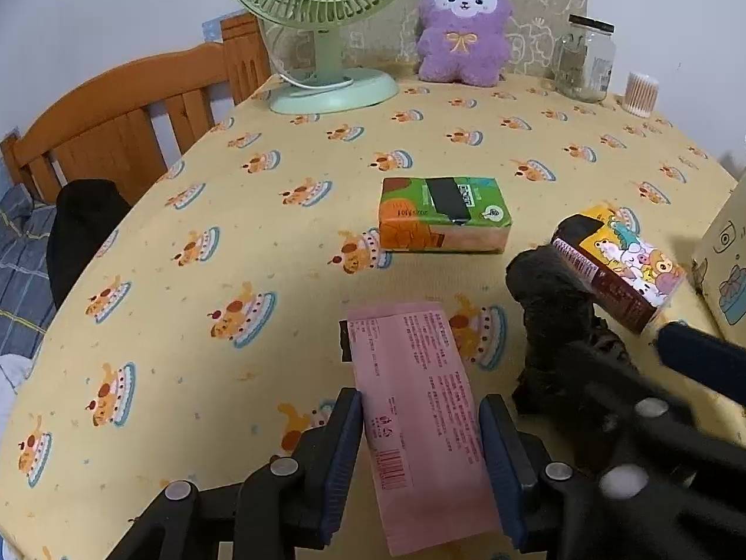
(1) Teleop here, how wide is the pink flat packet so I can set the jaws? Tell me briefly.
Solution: Maybe 1.5 in.
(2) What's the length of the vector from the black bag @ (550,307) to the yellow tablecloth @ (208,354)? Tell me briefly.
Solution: ~6.2 in
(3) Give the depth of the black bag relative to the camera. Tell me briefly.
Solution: Roughly 4.9 in.
